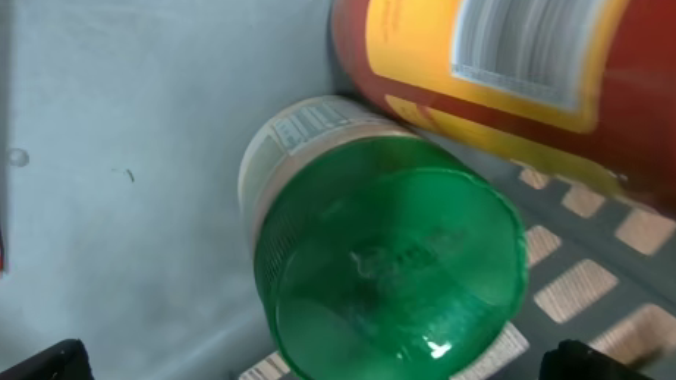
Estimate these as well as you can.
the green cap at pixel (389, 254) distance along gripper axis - 2.0 cm
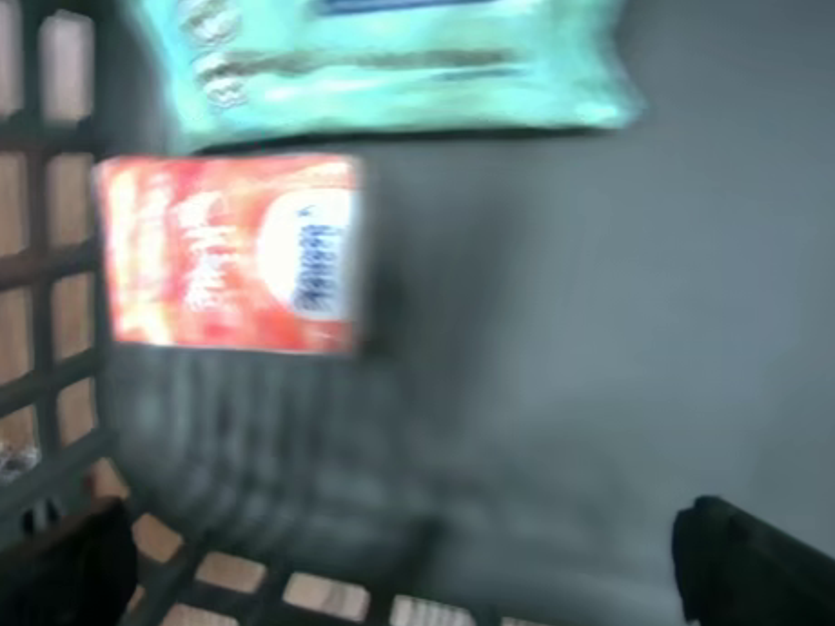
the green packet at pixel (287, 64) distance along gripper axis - 9.2 cm
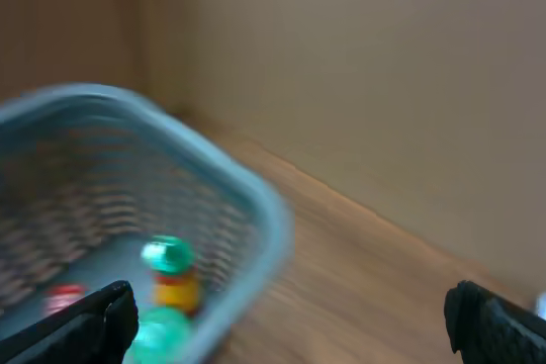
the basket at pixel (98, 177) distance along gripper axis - 30.3 cm
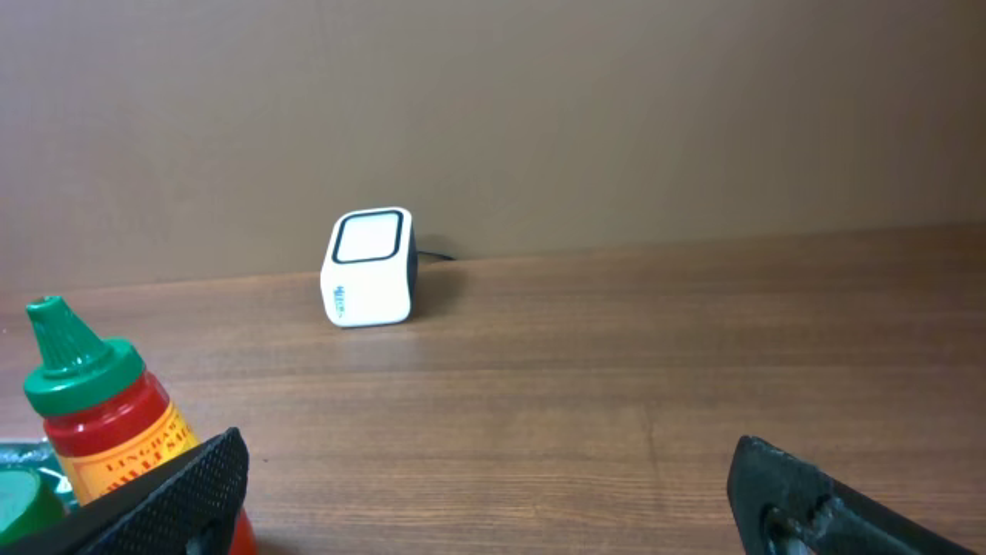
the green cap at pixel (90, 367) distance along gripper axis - 9.7 cm
